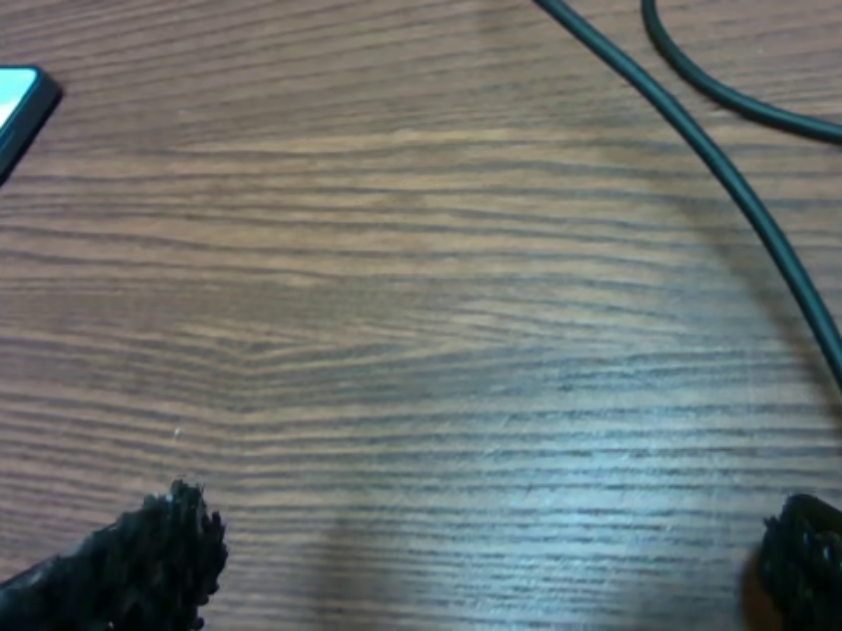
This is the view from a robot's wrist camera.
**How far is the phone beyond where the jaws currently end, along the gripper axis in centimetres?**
15.3 cm.

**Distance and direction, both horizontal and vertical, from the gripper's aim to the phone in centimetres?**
Left: 18.9 cm and up: 5.6 cm.

